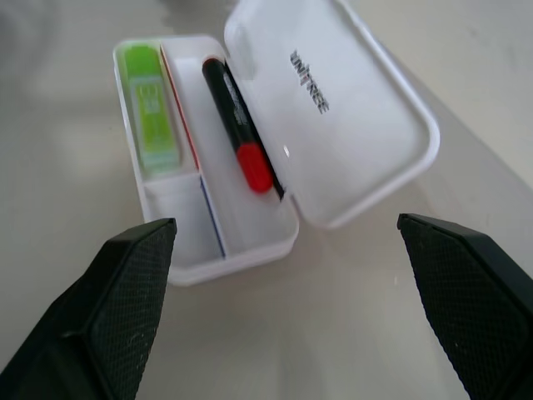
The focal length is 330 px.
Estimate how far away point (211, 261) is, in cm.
19.7
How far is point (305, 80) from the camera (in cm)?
21.9
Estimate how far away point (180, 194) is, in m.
0.225
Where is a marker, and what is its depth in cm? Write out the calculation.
Position in the image: (231, 108)
Endpoints: (226, 129), (251, 120)
Size in pixels = sqrt((251 - 226)**2 + (129 - 120)**2) = 27 px
True size ~ 2.0 cm
Depth = focal length * true size / size in pixels = 330 * 2.0 / 27 = 24.4 cm
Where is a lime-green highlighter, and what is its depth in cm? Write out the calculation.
Position in the image: (156, 137)
Endpoints: (133, 111), (166, 106)
Size in pixels = sqrt((166 - 133)**2 + (111 - 106)**2) = 33 px
True size ~ 2.4 cm
Depth = focal length * true size / size in pixels = 330 * 2.4 / 33 = 24.0 cm
